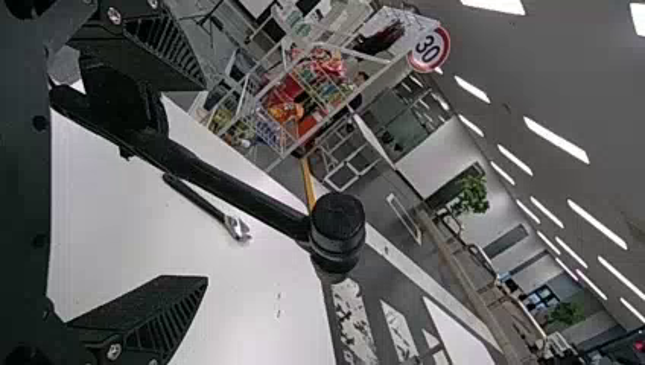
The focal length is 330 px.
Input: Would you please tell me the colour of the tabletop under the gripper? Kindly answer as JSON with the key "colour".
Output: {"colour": "white"}
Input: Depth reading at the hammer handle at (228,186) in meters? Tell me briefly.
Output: Approximately 0.18 meters.
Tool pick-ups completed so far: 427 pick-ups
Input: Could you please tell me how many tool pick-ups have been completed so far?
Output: 427 pick-ups
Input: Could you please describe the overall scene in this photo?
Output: A black gripper holds a black mallet-like tool over a white tabletop, where an adjustable wrench is lying. Behind it is a large indoor space with a rack of colourful items, a round sign, some green plants and rows of bright ceiling lights. The whole view is tilted.
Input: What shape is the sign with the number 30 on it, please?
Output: Round
